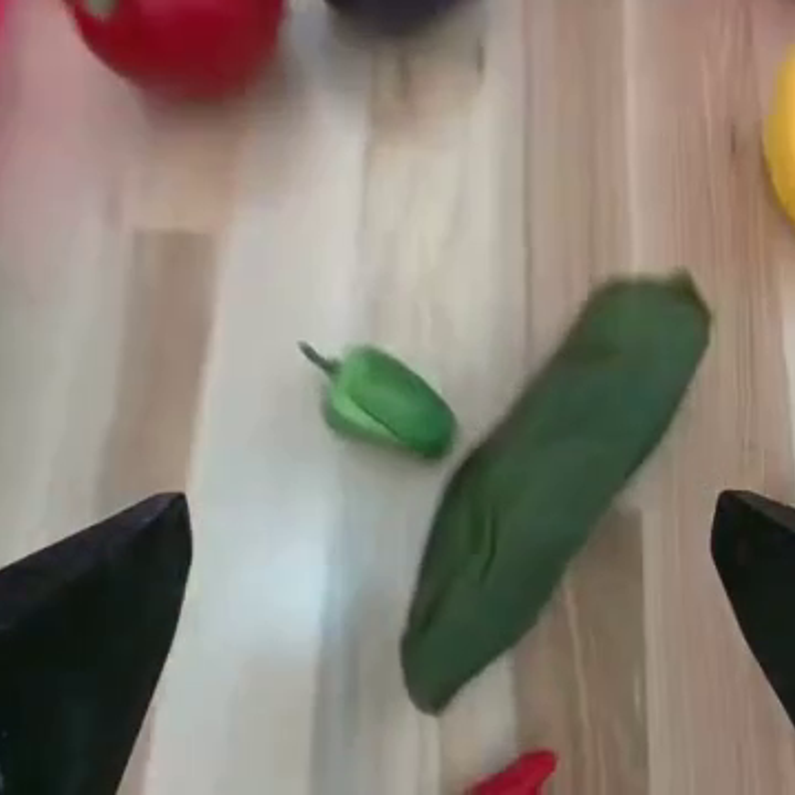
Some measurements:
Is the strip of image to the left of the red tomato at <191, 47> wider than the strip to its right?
No.
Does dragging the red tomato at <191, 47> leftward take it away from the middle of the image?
Yes.
